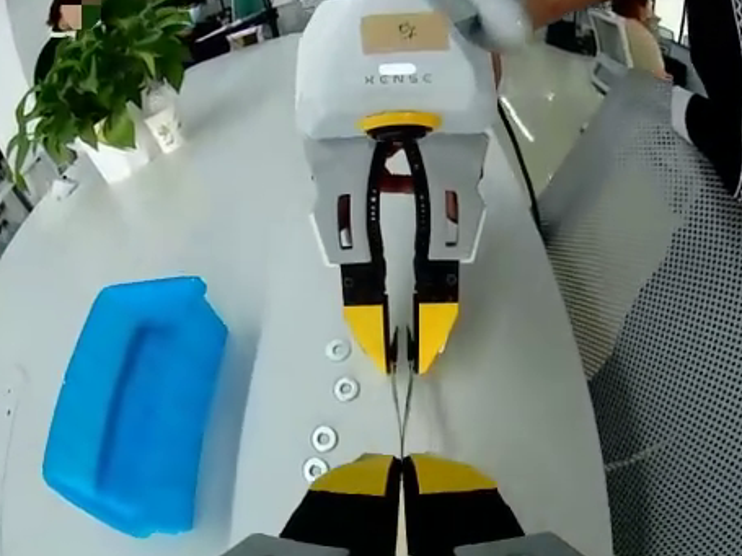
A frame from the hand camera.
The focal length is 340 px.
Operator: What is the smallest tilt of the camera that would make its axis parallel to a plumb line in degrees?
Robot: 41
